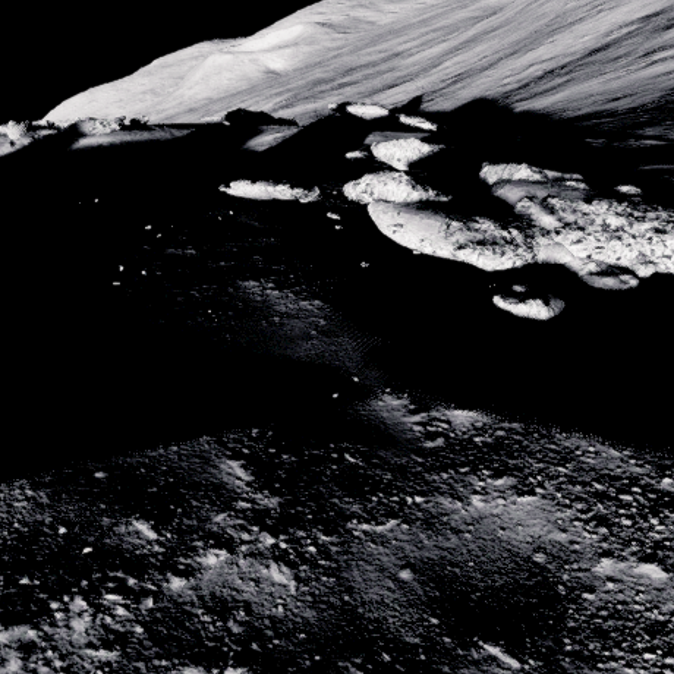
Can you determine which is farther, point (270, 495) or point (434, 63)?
point (434, 63)

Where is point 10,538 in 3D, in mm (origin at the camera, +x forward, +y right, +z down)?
(1876, -1233, 780)

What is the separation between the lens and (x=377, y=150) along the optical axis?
8190mm

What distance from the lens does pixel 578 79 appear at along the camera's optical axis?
2511 centimetres

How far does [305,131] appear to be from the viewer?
16.1 m

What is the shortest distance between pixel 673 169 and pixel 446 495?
7.65 meters

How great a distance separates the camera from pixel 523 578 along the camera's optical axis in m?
1.63

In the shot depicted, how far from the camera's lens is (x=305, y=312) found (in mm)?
3620

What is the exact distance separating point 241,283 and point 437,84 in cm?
5073

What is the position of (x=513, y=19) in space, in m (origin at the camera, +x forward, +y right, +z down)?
(57.62, 21.49, -37.70)

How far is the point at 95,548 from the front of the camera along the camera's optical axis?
182 centimetres

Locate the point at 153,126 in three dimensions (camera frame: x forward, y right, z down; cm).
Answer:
(2426, -851, -982)

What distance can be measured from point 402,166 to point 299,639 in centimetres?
769

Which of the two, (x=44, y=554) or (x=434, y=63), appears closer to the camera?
(x=44, y=554)

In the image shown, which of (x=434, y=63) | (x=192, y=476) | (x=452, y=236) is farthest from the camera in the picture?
(x=434, y=63)

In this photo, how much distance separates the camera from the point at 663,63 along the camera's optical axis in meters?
20.6

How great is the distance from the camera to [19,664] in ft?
4.87

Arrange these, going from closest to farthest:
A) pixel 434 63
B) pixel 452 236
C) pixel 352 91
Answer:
pixel 452 236 < pixel 434 63 < pixel 352 91

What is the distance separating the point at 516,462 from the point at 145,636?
1.62 metres

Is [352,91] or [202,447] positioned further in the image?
[352,91]

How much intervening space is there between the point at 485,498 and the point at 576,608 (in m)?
0.54

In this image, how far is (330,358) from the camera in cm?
299

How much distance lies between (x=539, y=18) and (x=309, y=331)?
59.9 meters
